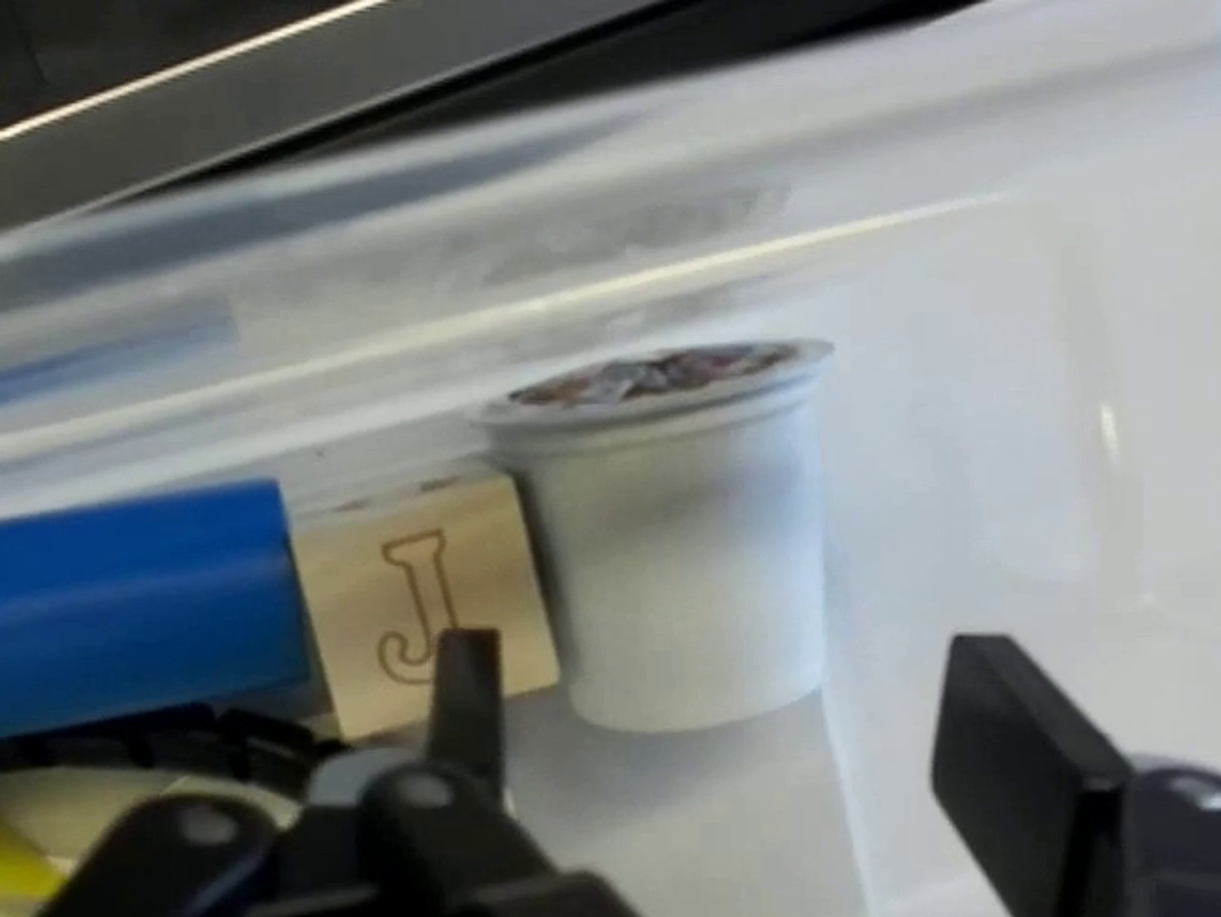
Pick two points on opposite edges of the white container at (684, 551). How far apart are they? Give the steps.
Actual size ≈ 5.7 cm
Edge pixels: (650, 353), (703, 727)
Apparent size = √((703 − 650)² + (727 − 353)²) = 378 px
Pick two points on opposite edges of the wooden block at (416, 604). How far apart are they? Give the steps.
Actual size ≈ 3.2 cm
Edge pixels: (312, 631), (536, 575)
Apparent size = √((536 − 312)² + (631 − 575)²) = 231 px
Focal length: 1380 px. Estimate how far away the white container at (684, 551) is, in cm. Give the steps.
Distance = focal length × actual size ÷ apparent size = 1380 × 5.7 ÷ 378 = 20.8 cm
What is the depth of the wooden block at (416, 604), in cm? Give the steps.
Distance = focal length × actual size ÷ apparent size = 1380 × 3.2 ÷ 231 = 19.1 cm
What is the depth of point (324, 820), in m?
0.127
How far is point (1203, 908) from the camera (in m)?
0.100
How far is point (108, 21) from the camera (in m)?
1.063
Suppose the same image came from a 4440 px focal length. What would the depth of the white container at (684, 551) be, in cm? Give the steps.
Distance = focal length × actual size ÷ apparent size = 4440 × 5.7 ÷ 378 = 67.0 cm
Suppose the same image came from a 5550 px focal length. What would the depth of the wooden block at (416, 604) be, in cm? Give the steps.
Distance = focal length × actual size ÷ apparent size = 5550 × 3.2 ÷ 231 = 76.9 cm
